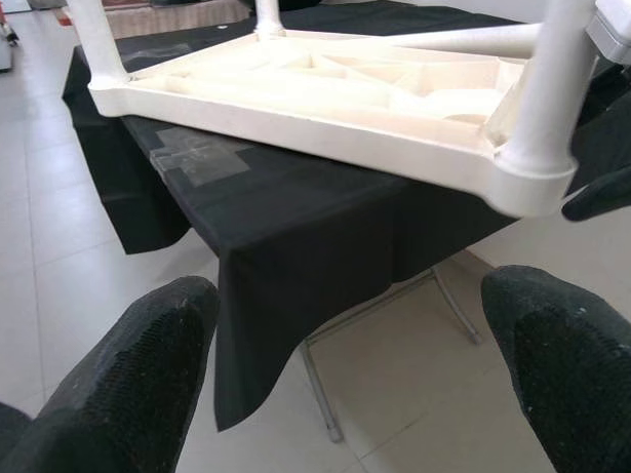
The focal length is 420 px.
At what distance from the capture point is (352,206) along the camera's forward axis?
13.71 inches

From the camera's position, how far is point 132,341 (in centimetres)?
7.2

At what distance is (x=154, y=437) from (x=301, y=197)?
0.294 meters

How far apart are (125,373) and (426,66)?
55.1 cm

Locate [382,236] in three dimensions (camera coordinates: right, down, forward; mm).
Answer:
(61, 0, 376)

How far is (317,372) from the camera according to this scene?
0.919 meters

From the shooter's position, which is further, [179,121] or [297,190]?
[179,121]

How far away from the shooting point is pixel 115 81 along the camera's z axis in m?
0.502

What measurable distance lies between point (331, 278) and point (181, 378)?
290 mm

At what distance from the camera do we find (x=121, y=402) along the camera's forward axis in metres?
0.064

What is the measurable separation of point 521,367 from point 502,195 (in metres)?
0.279

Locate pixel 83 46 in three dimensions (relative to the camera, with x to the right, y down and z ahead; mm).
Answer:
(-271, -222, 484)

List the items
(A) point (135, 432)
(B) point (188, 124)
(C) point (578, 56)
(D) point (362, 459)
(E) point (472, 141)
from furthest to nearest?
(D) point (362, 459)
(B) point (188, 124)
(E) point (472, 141)
(C) point (578, 56)
(A) point (135, 432)

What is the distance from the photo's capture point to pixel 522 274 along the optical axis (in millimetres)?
89

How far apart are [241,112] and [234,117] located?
0.036ft

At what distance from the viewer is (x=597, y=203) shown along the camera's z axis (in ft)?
0.906

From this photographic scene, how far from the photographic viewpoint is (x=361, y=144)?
38.2 cm

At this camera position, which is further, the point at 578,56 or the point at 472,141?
the point at 472,141

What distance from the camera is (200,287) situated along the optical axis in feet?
0.303

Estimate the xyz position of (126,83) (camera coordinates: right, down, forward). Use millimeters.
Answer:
(-229, -185, 501)

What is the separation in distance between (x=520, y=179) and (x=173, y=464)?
31.4 cm

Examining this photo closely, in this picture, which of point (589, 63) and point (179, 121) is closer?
point (589, 63)

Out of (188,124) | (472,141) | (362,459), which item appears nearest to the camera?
(472,141)
